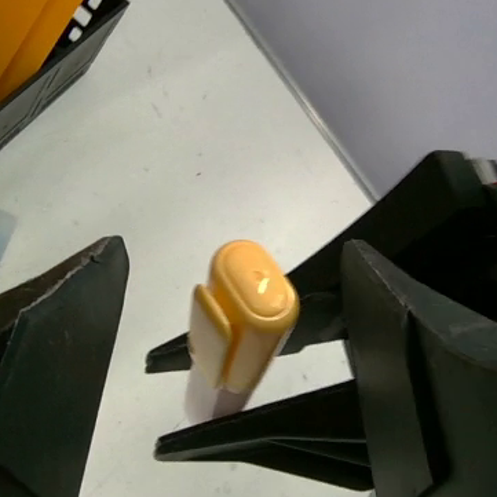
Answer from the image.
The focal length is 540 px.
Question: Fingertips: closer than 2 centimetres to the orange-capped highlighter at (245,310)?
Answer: No

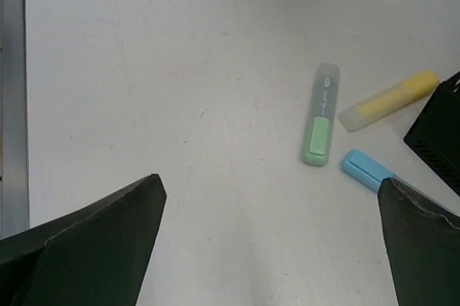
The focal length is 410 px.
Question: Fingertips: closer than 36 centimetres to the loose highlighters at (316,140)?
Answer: Yes

